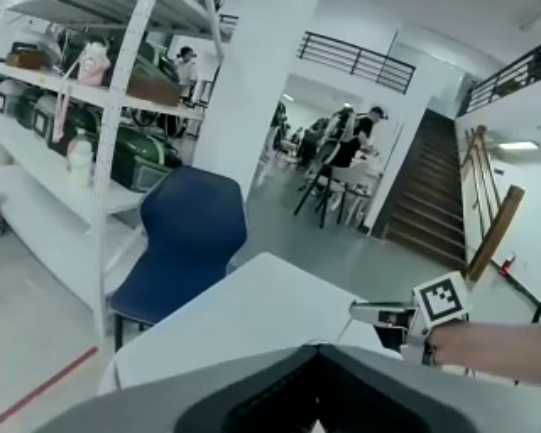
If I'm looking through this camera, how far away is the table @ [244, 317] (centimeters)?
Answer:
61.6
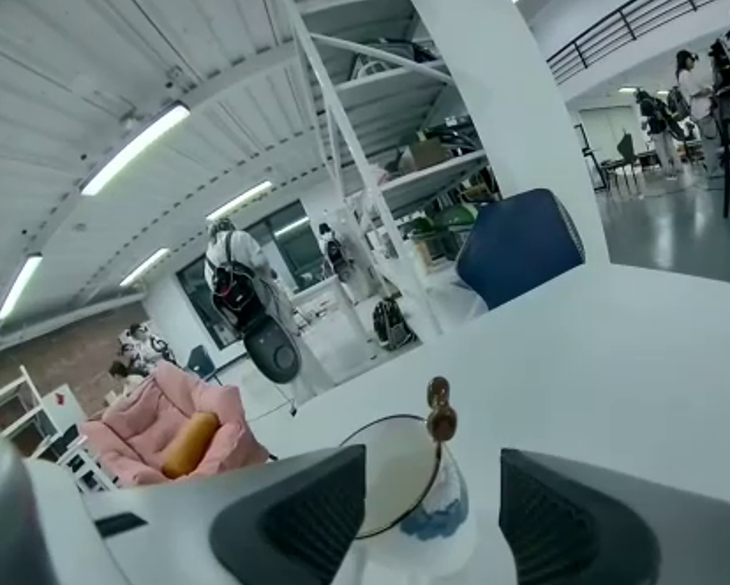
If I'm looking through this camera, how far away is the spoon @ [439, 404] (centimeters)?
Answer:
10.1
